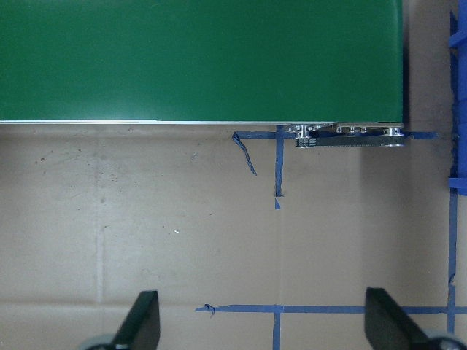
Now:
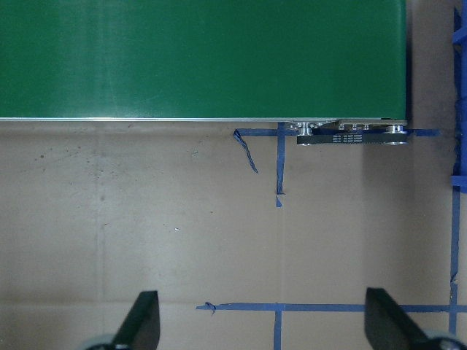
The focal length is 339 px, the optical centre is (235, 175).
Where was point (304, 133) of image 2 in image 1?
[302, 136]
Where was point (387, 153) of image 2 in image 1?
[385, 155]
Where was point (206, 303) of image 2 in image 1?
[206, 305]
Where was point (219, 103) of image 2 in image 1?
[218, 106]
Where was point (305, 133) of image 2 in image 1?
[303, 135]
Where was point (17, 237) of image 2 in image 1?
[17, 239]
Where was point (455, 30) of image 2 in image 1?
[452, 34]
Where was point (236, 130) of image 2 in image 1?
[235, 133]
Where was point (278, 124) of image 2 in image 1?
[276, 127]
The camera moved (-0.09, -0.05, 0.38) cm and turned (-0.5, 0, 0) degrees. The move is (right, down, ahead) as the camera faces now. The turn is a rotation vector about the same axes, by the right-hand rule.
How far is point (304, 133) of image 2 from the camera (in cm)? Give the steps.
Same point in image 1: (302, 136)
Lens distortion: small
Without the rotation = (302, 136) rotated by (0.5, 0, 0) degrees = (302, 133)
Disparity in x = 302 − 304 = -2 px, too small to triangulate
Estimated depth ≈ 41.6 cm
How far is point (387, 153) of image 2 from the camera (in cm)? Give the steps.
Same point in image 1: (385, 155)
Lens distortion: small
Without the rotation = (385, 155) rotated by (0.5, 0, 0) degrees = (385, 152)
Disparity in x = 385 − 387 = -2 px, too small to triangulate
Estimated depth ≈ 46.1 cm
